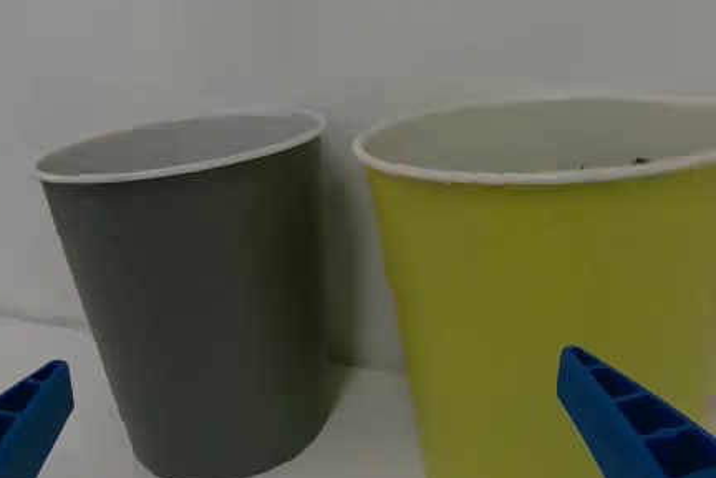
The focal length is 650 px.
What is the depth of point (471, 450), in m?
0.34
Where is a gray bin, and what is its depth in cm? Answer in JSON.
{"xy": [201, 284], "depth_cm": 39.6}
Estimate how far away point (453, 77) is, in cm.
45.9
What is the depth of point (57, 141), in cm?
65.5
